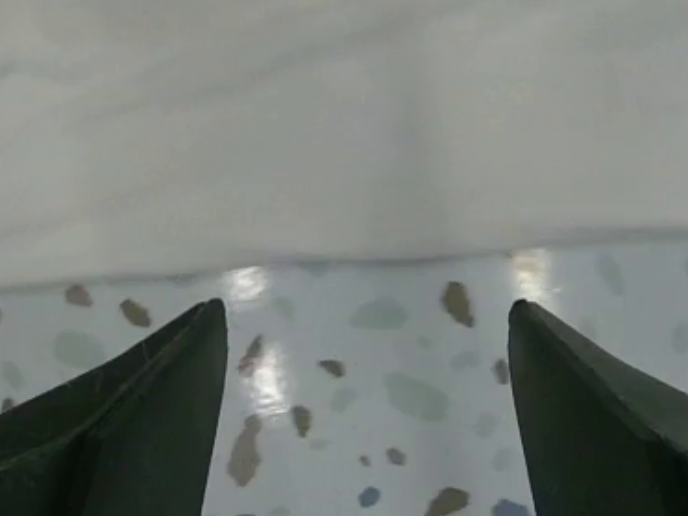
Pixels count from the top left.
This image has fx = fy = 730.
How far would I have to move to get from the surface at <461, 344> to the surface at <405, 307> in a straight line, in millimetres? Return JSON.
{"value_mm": 26}

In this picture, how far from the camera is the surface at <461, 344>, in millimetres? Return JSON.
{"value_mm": 276}

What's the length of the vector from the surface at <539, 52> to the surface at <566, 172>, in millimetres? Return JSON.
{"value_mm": 44}

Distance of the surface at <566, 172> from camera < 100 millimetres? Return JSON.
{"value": false}

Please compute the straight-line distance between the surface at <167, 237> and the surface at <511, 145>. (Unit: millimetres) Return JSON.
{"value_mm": 131}

